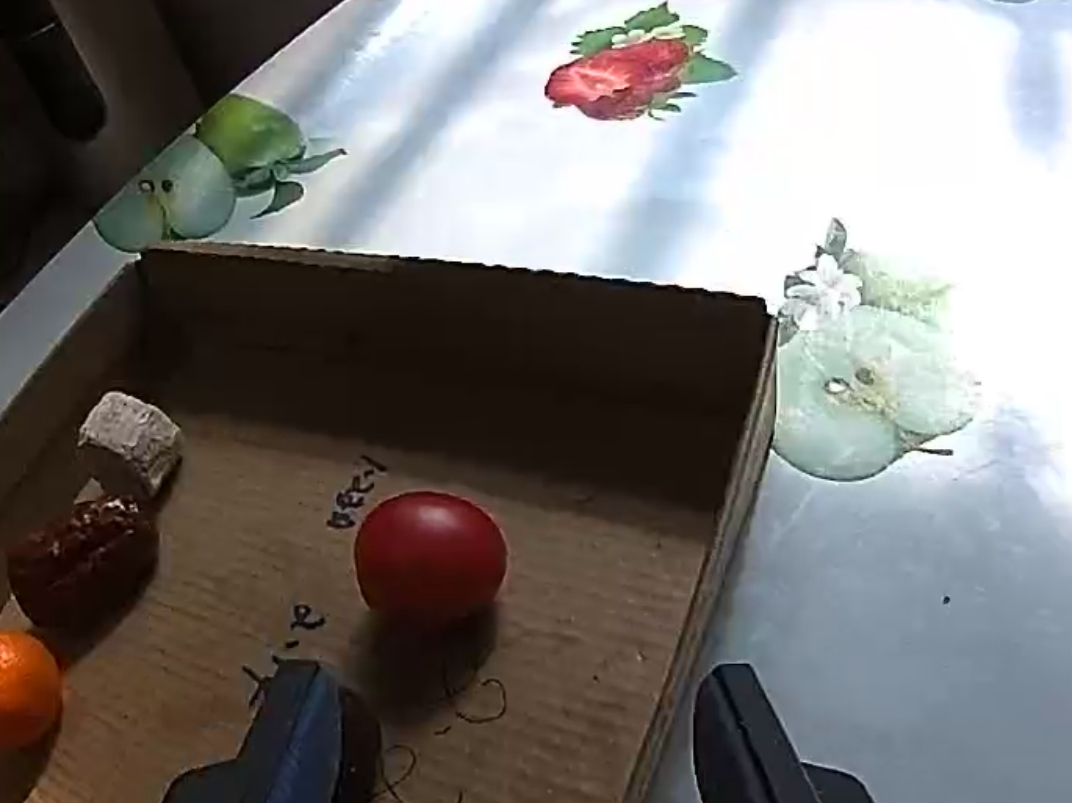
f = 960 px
i wonder if the red tomato located at [432, 558] is wider than 2 cm
yes
distance from camera to the red tomato located at [432, 558]?
roughly 19.1 cm
I'm wondering how far the red tomato located at [432, 558] is from the orange located at [7, 684].
roughly 11.0 cm
